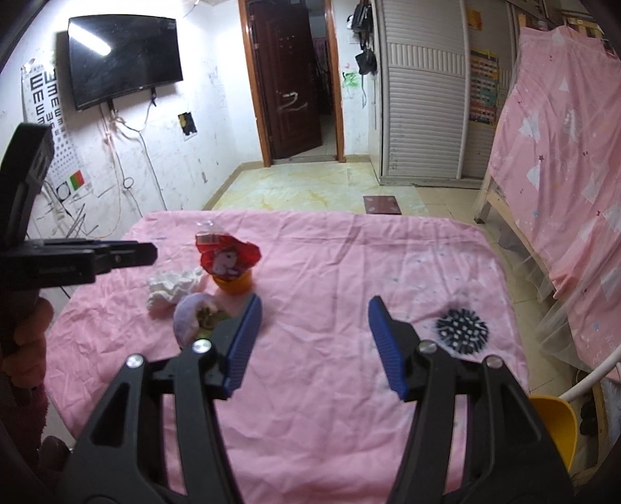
**Say the depth of the point at column 413, row 50. Reply in plain English.**
4.0 ft or so.

**Say the depth of the point at column 314, row 339. Reply in plain English.**
0.6 ft or so.

**Say the depth of the point at column 340, row 156. Reply in plain English.**
8.0 ft or so.

**Say the depth of the point at column 337, row 107. Reply in plain English.**
6.9 ft or so.

**Say the depth of the point at column 253, row 299. Reply in plain English.**
0.4 ft or so.

**Say the depth of the point at column 461, row 201. Reply in plain English.**
5.6 ft or so.

